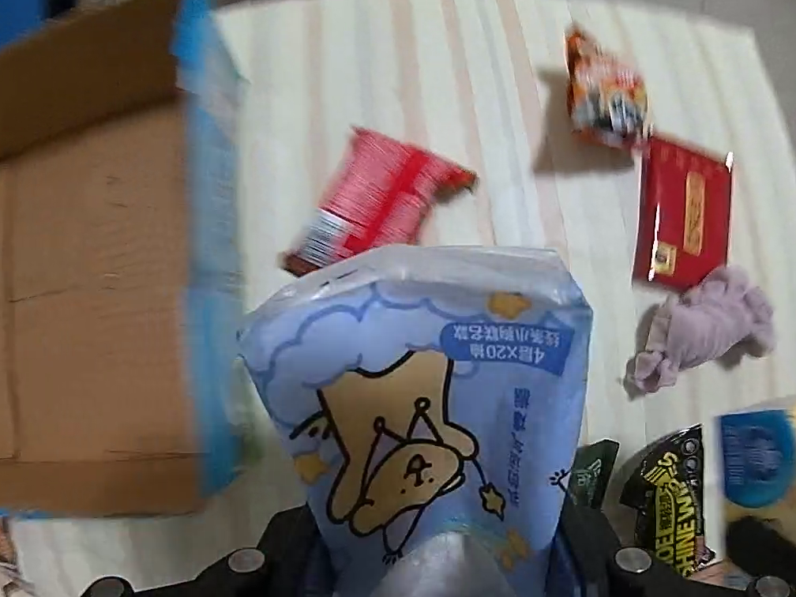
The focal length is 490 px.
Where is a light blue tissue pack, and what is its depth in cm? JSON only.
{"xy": [421, 382], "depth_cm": 7.6}
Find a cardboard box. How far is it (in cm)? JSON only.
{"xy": [30, 293], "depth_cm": 27.0}
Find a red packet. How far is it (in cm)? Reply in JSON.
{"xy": [684, 218], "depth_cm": 32.3}
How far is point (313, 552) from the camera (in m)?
0.080
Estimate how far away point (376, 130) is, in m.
0.306
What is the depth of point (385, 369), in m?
0.075
